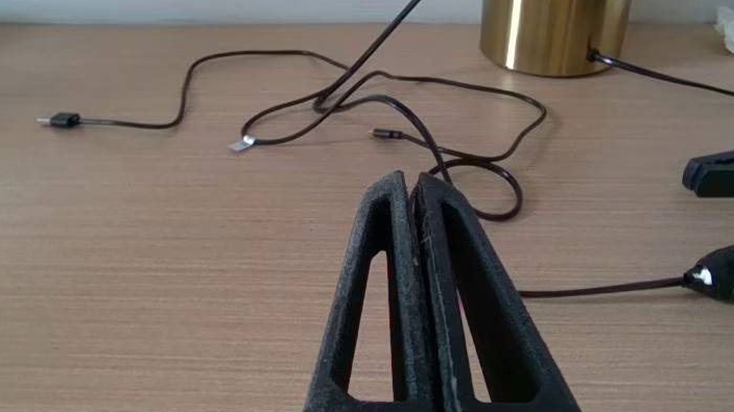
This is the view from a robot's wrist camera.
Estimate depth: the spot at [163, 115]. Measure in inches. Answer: 20.4 in
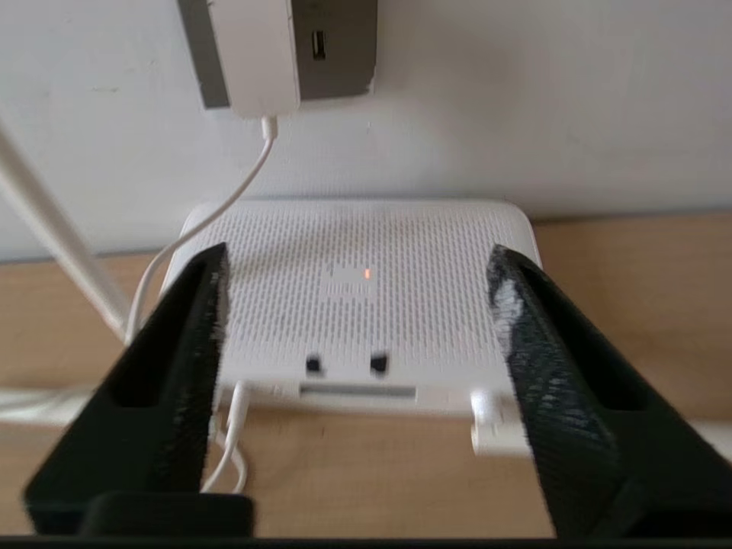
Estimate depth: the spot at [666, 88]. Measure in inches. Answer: 11.5 in
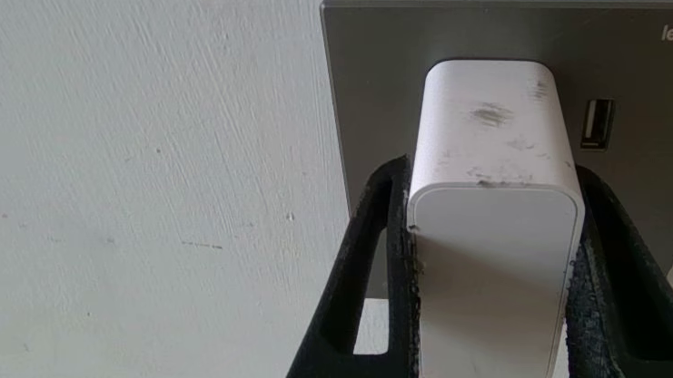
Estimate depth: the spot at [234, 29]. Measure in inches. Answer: 5.3 in
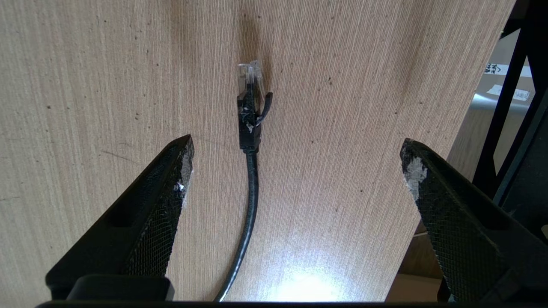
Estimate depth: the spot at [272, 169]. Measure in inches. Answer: 6.1 in
